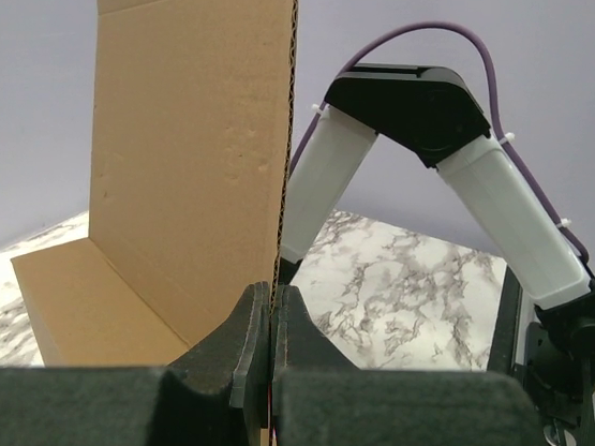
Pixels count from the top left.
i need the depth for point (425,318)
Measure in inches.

22.8 in, roughly.

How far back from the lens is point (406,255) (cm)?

It's 72.1 cm away.

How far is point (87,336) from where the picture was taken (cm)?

25.8 cm from the camera.

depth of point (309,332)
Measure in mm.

Its depth is about 97 mm.

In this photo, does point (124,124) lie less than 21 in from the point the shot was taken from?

Yes.

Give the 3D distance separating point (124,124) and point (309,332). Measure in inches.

They're about 9.3 in apart.

